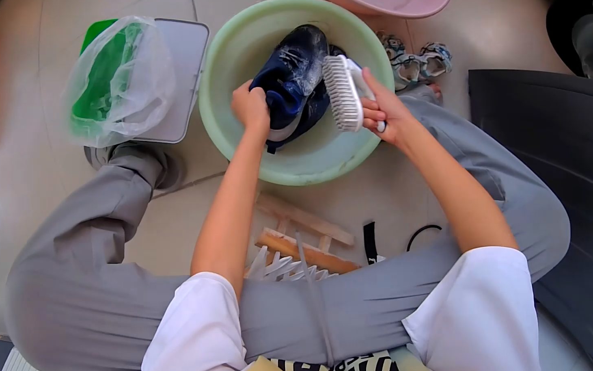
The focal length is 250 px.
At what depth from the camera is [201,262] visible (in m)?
0.272

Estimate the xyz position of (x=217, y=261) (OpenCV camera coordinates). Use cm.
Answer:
(-9.4, 8.8, 27.5)

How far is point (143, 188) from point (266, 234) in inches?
9.17

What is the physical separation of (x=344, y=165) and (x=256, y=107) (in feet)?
0.657

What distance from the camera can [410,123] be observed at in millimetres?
302

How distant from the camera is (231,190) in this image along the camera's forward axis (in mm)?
327

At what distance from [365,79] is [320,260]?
30.2 centimetres

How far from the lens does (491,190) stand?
28.5 cm

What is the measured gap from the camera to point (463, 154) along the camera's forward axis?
340mm

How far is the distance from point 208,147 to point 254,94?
0.652 ft

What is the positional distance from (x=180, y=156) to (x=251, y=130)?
225 millimetres

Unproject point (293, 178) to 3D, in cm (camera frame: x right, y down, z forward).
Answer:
(-0.5, -1.3, 46.0)

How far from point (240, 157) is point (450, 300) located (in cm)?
31.6

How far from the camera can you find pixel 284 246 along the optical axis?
1.283ft

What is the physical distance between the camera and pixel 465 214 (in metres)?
0.220

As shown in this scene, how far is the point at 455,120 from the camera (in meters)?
0.397

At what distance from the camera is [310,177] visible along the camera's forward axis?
0.463 meters

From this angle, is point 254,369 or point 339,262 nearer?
point 254,369

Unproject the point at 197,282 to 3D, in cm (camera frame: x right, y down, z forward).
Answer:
(-10.6, 10.1, 23.6)
